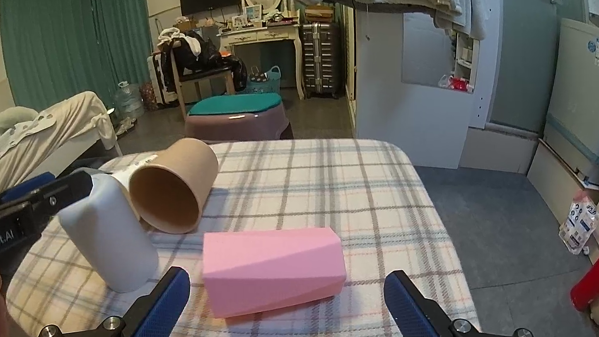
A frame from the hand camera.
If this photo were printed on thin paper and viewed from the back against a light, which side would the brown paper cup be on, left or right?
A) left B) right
B
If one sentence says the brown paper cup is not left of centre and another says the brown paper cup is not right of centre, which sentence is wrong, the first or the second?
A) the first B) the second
A
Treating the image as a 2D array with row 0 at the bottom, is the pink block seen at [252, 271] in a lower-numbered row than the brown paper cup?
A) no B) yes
B
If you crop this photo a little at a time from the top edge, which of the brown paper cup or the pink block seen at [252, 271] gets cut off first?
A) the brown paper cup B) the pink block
A
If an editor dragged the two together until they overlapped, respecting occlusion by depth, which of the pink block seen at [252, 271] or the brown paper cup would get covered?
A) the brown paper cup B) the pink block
A
